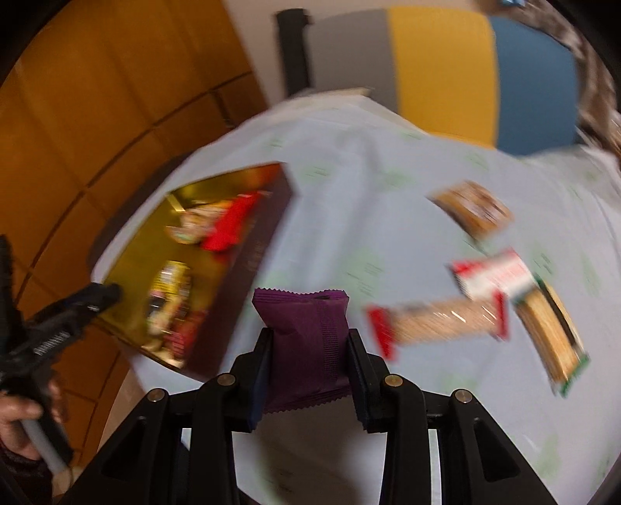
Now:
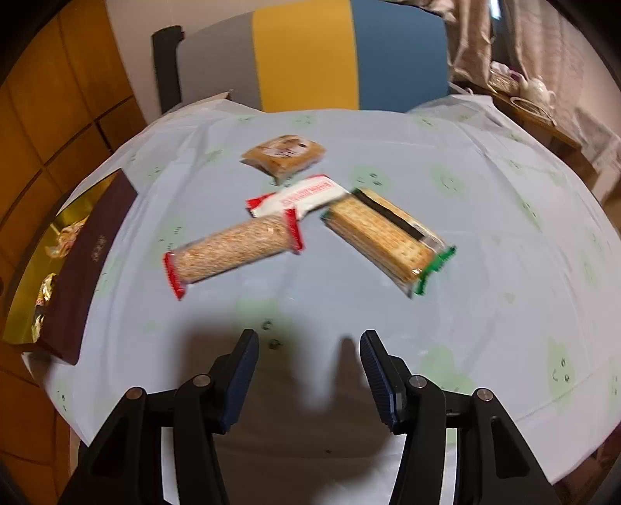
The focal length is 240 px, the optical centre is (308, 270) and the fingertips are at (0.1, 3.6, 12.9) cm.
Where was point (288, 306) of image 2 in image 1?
[484, 389]
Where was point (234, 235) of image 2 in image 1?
[460, 314]
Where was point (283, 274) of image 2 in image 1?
[485, 359]
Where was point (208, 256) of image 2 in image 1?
[430, 329]
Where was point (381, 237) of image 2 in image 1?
[554, 340]
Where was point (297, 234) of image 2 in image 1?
[504, 324]
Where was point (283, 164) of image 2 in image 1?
[482, 226]
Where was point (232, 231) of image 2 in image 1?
[459, 310]
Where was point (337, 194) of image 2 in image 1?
[528, 282]
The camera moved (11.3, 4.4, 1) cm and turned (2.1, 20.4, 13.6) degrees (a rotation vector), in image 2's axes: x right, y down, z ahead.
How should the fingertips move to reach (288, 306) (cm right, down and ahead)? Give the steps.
In image 1: (484, 389)
Lens distortion: too large to triangulate
Depth ≈ 16.0 cm
Right of the camera = (x - centre x) · depth / focal length = (288 - 308) · 16.0 / 240 = -1.3 cm
Down from the camera = (y - centre y) · depth / focal length = (306 - 270) · 16.0 / 240 = 2.4 cm
Offset = (right, down, depth) - fingertips = (-1.3, 2.4, 16.0) - (0.1, 3.6, 12.9) = (-1.4, -1.2, 3.1) cm
Is that point where the fingertips would close? no
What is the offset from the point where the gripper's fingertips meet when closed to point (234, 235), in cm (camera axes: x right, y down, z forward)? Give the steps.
In image 1: (460, 314)
Lens distortion: too large to triangulate
Depth ≈ 16.9 cm
Right of the camera ≈ -5.5 cm
Down from the camera ≈ -2.6 cm
Offset = (right, down, depth) - fingertips = (-5.5, -2.6, 16.9) - (0.1, 3.6, 12.9) = (-5.6, -6.2, 4.0) cm
Is that point where the fingertips would close? no
